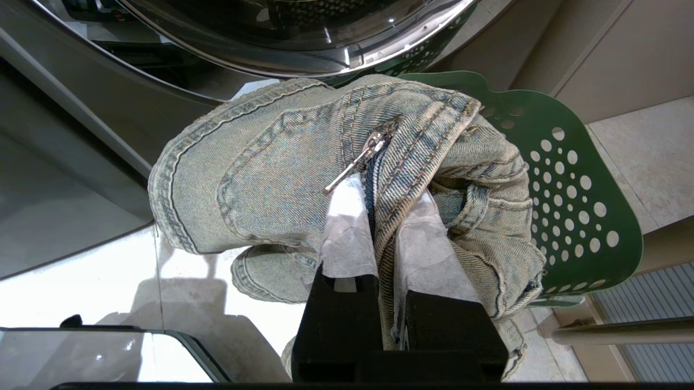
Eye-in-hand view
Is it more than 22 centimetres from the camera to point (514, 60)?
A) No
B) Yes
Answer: B
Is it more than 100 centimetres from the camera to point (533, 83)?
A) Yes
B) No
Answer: B
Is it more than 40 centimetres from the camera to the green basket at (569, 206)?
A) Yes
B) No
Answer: A
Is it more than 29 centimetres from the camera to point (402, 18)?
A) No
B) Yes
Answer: B
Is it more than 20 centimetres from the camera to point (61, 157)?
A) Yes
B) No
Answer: A
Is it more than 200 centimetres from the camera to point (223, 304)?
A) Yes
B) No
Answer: B
